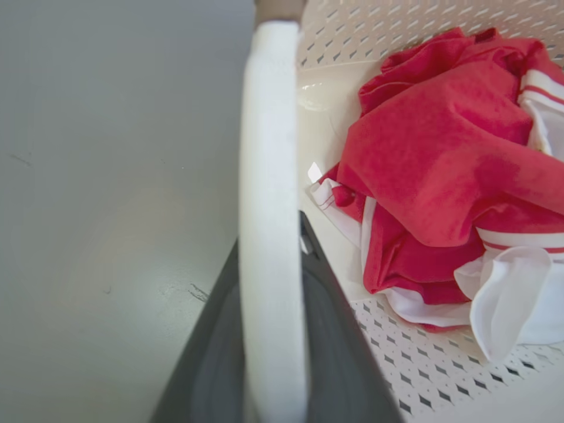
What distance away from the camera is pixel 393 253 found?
0.19m

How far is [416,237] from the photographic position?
166mm

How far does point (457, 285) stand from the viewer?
0.19 meters

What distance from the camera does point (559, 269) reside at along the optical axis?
0.501 ft

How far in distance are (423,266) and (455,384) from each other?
0.215 feet

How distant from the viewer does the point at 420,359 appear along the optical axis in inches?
6.43

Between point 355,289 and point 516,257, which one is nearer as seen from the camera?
point 516,257

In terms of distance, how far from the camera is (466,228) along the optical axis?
6.59 inches

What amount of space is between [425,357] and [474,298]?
1.69 inches

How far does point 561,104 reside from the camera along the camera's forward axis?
0.532 feet

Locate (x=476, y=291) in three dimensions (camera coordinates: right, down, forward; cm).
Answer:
(10.8, 4.4, 16.3)

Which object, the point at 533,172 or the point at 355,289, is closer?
the point at 533,172

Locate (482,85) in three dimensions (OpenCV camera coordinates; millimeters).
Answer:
(105, -66, 149)

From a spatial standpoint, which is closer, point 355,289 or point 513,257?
point 513,257

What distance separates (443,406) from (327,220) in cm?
11.8

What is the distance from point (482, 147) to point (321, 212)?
3.94 inches

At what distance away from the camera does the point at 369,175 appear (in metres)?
0.17

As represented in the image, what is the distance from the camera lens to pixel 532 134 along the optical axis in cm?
15.5

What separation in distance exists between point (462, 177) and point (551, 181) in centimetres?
4.4

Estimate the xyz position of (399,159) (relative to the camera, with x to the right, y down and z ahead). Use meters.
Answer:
(0.063, -0.028, 0.158)

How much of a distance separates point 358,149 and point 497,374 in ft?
0.46
